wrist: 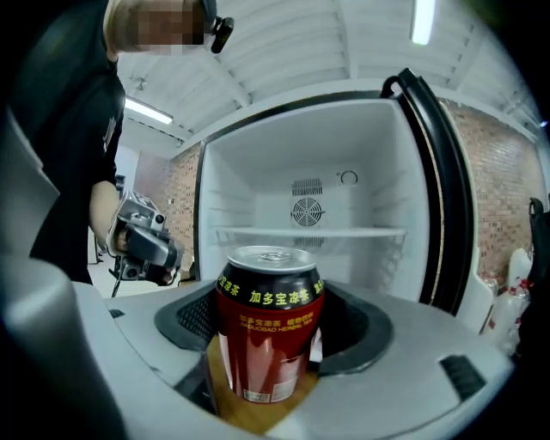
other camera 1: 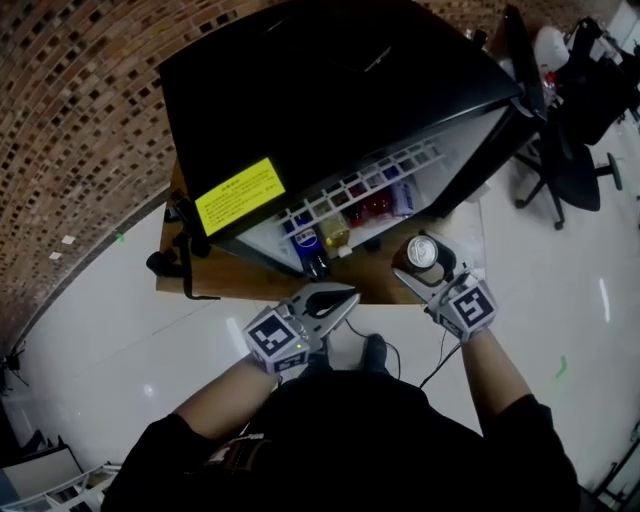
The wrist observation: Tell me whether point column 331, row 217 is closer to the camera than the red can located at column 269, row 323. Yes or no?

No

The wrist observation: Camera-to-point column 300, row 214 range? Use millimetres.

383

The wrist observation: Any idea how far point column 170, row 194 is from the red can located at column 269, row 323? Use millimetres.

3390

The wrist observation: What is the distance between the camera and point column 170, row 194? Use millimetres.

2430

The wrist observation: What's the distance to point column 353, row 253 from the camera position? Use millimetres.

328

